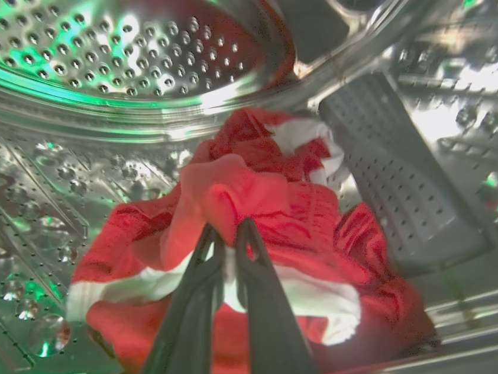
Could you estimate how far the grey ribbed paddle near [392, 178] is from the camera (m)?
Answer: Somewhere near 0.231 metres.
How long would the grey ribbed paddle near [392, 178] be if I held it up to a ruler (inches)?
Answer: Best guess, 7.2 inches.
